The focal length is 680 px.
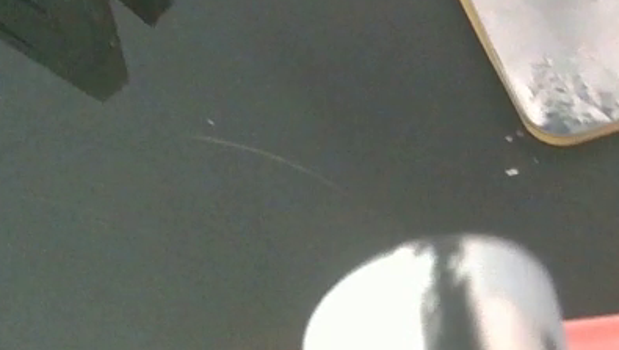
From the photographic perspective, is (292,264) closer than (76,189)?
Yes

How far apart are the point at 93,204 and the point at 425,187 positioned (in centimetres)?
16.4

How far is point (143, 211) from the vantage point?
1.151 ft

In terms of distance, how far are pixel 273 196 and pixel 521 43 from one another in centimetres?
16.4

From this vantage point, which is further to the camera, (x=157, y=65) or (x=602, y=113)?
(x=157, y=65)

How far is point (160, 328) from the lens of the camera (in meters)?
0.314

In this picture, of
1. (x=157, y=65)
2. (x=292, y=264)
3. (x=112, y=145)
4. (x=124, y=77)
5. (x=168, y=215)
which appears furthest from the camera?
(x=157, y=65)

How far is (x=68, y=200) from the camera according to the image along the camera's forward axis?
0.361m

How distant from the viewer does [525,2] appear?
0.391 meters

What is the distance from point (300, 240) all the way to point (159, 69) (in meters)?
0.145

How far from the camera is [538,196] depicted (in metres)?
0.322

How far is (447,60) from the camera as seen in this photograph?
0.379m

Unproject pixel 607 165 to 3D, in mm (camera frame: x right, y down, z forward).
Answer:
(150, -4, 326)

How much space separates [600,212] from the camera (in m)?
0.312

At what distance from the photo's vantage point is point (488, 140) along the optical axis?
13.55 inches

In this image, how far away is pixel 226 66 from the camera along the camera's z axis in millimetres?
400

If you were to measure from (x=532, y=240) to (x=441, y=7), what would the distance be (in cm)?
16.6

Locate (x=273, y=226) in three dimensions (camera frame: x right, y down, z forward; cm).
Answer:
(-1.6, 2.4, 33.5)

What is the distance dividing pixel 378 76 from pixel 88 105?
0.162 metres

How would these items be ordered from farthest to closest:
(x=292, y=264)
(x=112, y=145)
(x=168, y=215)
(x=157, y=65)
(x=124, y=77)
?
1. (x=157, y=65)
2. (x=112, y=145)
3. (x=168, y=215)
4. (x=292, y=264)
5. (x=124, y=77)

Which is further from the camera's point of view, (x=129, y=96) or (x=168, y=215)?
(x=129, y=96)

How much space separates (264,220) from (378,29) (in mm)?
140

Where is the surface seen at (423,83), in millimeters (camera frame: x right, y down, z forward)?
(64, -50, 371)
